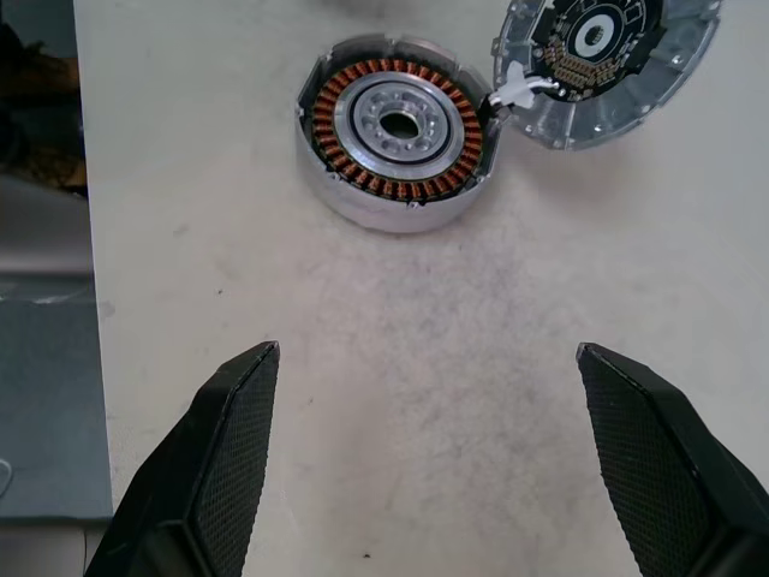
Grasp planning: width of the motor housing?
It's about 8.7 cm across.
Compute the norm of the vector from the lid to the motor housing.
approx 8.5 cm
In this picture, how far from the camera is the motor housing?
Approximately 20.8 cm.
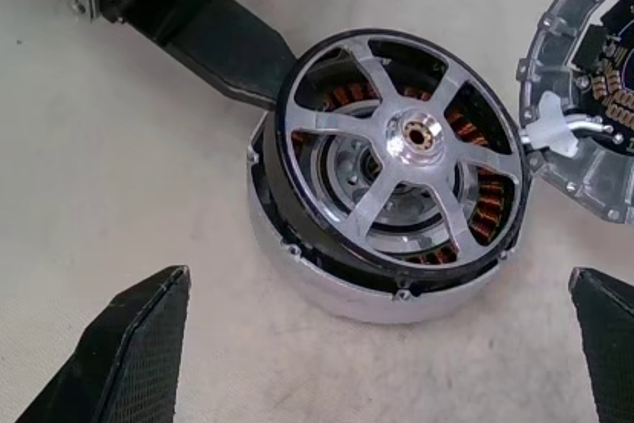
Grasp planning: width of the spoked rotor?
It's about 8.3 cm across.
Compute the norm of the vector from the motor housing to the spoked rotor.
approx 3.9 cm
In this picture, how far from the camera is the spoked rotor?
Approximately 17.0 cm.
